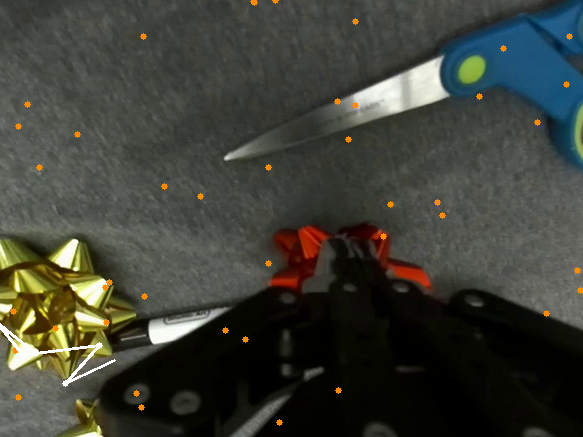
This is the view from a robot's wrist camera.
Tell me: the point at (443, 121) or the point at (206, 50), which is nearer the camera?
The point at (206, 50).

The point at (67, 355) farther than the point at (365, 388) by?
~114mm.

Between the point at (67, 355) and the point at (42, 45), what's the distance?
~129mm.

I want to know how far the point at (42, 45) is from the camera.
~149mm.

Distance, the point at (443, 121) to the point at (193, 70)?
~100mm.

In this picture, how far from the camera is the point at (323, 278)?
~144mm.

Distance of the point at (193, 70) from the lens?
~159mm.

